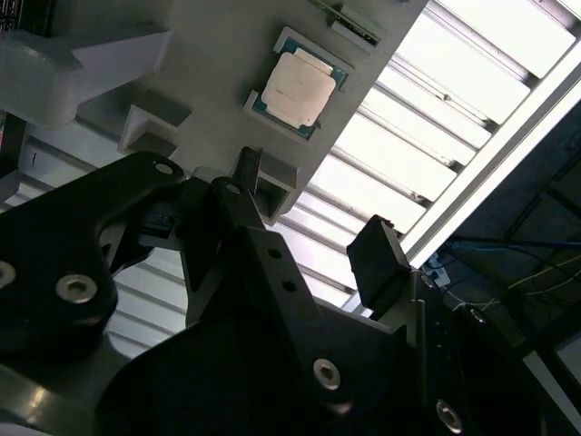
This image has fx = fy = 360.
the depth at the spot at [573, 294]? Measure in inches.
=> 55.6
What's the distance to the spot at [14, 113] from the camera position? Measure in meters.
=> 0.140
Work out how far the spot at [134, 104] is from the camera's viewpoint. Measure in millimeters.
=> 236
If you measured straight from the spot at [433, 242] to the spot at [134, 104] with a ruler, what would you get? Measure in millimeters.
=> 276
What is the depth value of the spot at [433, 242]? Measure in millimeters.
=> 337
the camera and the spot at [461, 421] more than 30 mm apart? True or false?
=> true
